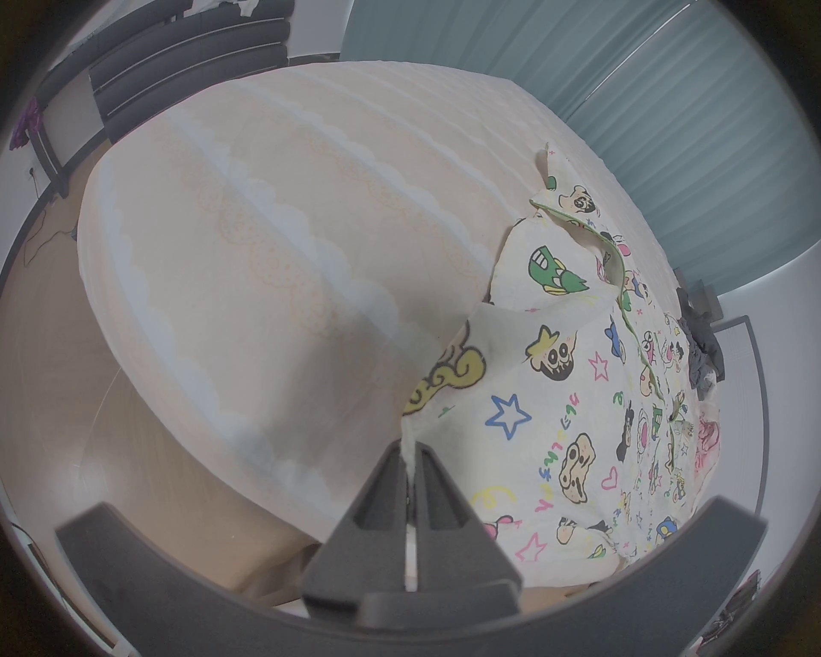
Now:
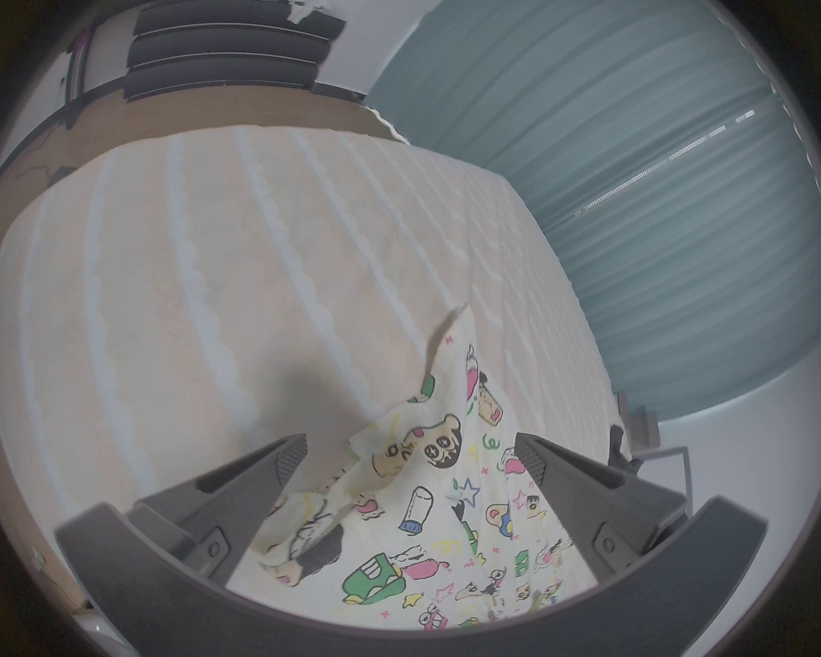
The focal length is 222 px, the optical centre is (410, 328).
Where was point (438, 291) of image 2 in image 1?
[522, 141]
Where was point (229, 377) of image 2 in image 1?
[452, 155]
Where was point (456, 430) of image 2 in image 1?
[584, 193]
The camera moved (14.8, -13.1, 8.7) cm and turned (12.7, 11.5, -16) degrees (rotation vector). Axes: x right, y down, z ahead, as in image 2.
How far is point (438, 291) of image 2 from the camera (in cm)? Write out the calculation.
Same point in image 1: (522, 141)
Lens distortion: too large to triangulate
Depth by eye ≈ 26.1 cm
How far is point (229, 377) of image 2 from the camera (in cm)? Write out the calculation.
Same point in image 1: (452, 155)
Lens distortion: too large to triangulate
Depth by eye ≈ 11.2 cm
